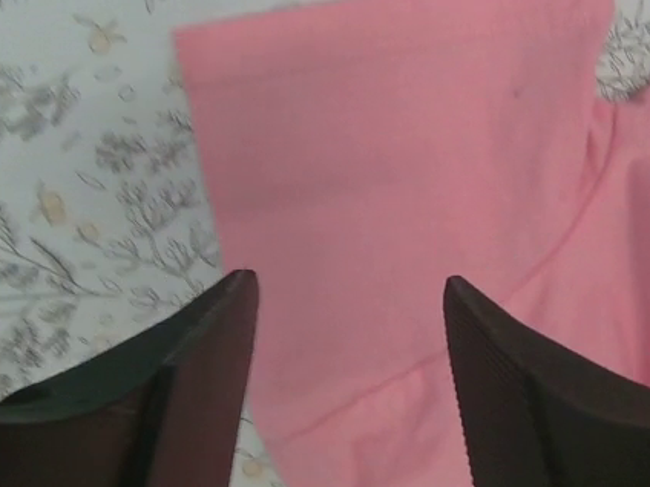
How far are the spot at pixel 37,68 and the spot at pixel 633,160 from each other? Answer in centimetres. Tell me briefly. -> Estimated: 24.7 cm.
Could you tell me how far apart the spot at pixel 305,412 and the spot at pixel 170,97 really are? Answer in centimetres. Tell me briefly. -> roughly 15.1 cm
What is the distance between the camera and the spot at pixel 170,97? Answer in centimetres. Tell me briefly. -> 24.9 cm or so.
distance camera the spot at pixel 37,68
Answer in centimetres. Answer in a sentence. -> It's about 25.3 cm away.
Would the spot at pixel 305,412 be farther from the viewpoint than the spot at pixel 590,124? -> Yes
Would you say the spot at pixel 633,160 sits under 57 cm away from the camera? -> Yes
